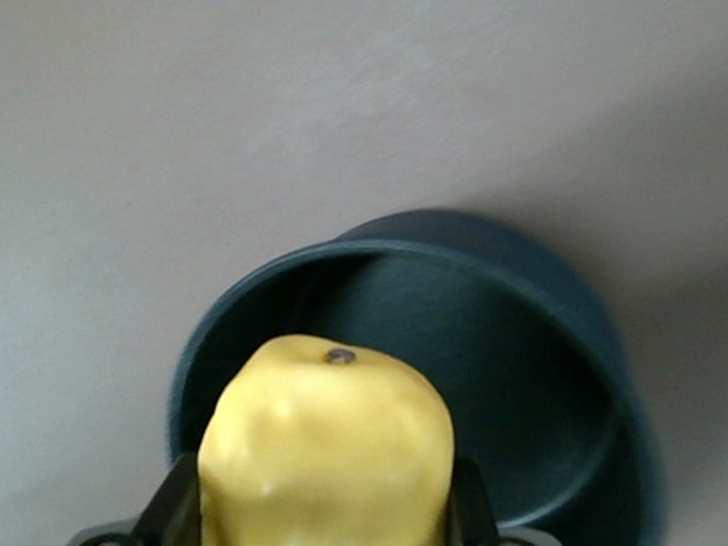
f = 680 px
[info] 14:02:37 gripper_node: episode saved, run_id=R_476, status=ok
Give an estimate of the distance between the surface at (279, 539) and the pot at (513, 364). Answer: around 17.2 centimetres
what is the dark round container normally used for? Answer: holding things
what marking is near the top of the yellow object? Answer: a small dark brownish spot
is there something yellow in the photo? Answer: yes, there is
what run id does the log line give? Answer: the run id is R_476.
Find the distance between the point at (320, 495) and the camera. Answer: around 13.7 centimetres
